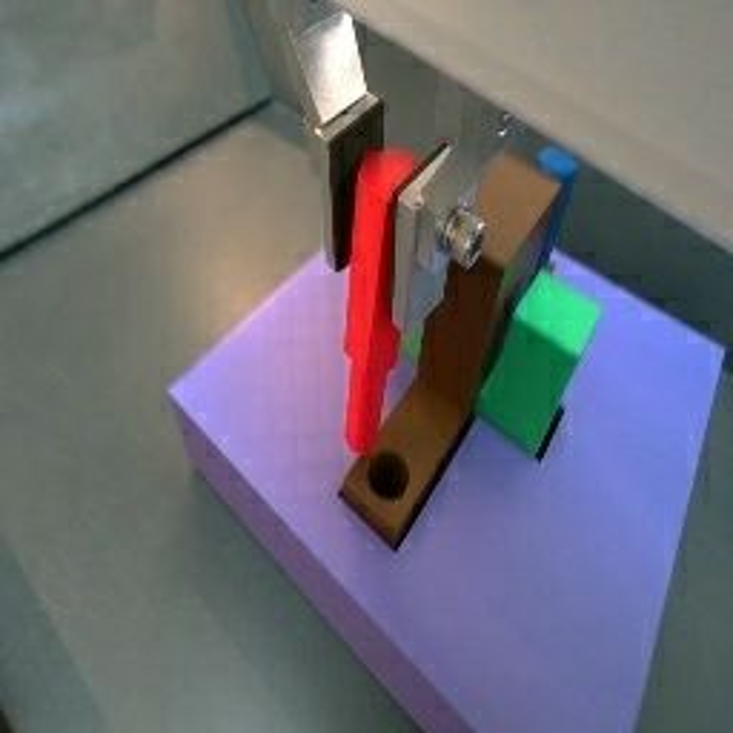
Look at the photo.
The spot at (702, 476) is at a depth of 285 mm.
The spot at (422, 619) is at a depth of 181 mm.
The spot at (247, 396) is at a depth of 234 mm.
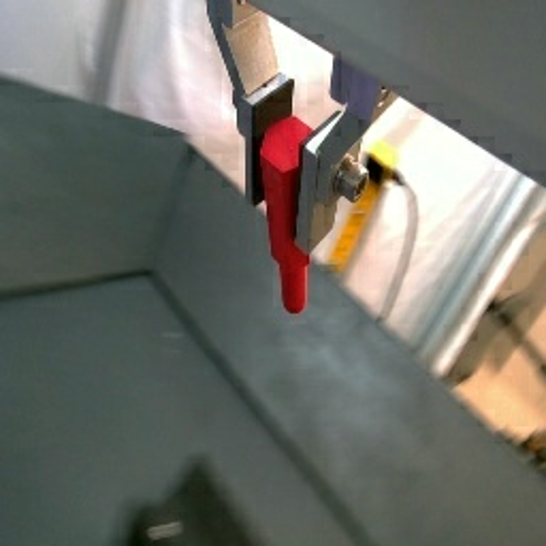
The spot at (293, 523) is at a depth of 390 mm.
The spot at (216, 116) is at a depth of 740 mm.
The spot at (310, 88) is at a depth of 641 mm.
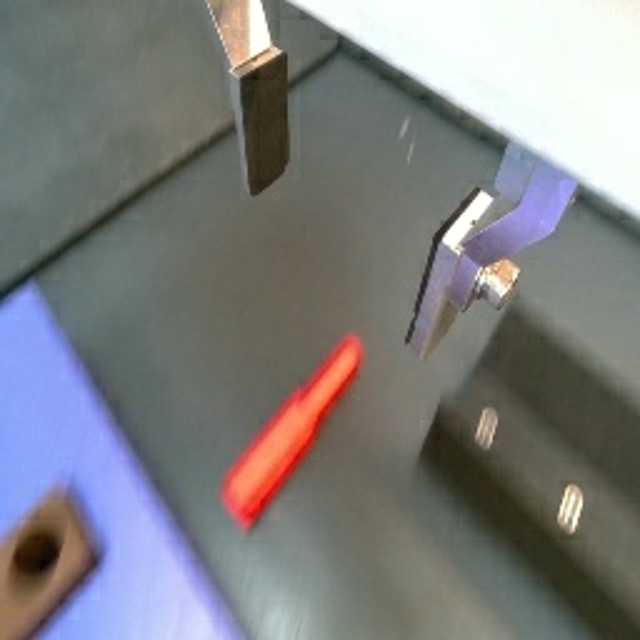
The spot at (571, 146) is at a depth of 62 mm.
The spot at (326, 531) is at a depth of 214 mm.
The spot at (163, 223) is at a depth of 321 mm.
